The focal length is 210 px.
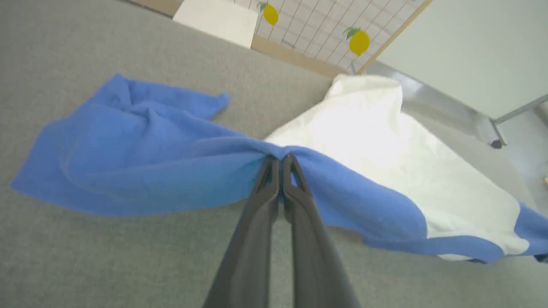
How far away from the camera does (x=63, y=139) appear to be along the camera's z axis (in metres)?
0.16

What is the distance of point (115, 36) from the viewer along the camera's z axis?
23.8 cm

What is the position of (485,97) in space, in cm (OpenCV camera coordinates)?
(125.6, -28.6, 118.7)

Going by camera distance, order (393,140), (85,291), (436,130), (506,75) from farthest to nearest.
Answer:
(506,75) → (436,130) → (393,140) → (85,291)

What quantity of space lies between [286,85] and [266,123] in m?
0.08

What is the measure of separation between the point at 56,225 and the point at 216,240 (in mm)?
115

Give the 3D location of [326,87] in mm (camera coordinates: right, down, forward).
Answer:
(85, -93, 336)

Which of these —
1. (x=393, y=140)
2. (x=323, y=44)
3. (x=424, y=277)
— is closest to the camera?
(x=424, y=277)

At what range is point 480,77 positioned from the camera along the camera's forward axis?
1.07m

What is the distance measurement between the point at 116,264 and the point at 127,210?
0.126 feet

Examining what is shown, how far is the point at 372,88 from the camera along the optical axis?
0.30m

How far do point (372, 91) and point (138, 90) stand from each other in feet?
0.94

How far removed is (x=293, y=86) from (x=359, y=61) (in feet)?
2.24

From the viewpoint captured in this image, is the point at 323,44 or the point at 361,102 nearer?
the point at 361,102

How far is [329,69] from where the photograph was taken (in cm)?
89.7

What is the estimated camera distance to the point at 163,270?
0.509ft

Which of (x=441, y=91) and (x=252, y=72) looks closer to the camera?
(x=252, y=72)

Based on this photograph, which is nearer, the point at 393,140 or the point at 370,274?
the point at 370,274

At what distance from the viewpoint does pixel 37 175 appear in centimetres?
15.0

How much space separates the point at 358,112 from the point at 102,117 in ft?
0.92

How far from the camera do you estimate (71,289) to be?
0.435 ft

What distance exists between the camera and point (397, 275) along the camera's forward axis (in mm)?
226

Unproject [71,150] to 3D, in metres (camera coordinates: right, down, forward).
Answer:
(-0.152, 0.004, 0.154)
